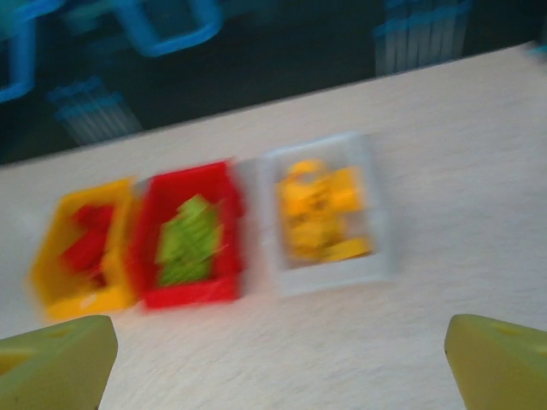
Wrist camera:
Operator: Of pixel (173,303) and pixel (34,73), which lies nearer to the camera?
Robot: pixel (173,303)
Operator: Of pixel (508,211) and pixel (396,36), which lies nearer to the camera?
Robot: pixel (508,211)
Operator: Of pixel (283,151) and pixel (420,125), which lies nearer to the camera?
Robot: pixel (283,151)
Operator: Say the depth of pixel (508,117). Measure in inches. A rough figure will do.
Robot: 18
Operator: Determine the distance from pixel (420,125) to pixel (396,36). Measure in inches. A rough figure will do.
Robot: 6
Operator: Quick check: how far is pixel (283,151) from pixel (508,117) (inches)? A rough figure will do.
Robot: 13
